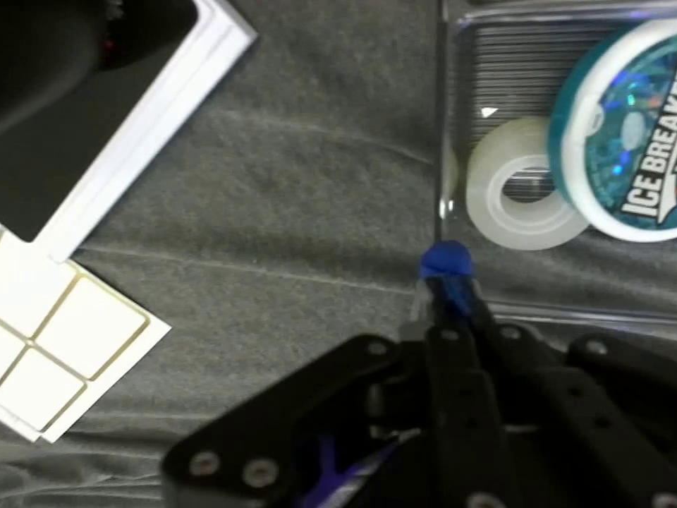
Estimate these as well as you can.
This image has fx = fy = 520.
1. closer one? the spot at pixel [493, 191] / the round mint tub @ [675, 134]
The round mint tub @ [675, 134].
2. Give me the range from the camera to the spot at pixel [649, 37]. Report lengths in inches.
6.9 in.
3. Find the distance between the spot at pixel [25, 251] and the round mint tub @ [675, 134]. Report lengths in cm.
35.6 cm.
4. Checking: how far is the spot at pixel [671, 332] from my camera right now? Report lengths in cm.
25.8 cm.
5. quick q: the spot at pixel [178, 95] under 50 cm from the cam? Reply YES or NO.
YES.
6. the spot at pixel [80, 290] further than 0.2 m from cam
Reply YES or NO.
YES.
